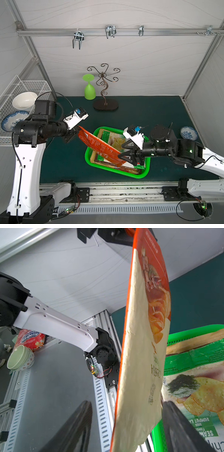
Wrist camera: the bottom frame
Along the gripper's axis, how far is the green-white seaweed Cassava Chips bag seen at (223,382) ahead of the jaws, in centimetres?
13.4 centimetres

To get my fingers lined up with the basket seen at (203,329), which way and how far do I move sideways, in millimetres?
228 millimetres right

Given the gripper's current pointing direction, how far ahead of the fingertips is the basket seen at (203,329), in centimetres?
27.8 centimetres

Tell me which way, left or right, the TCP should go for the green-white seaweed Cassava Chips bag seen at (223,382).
Right

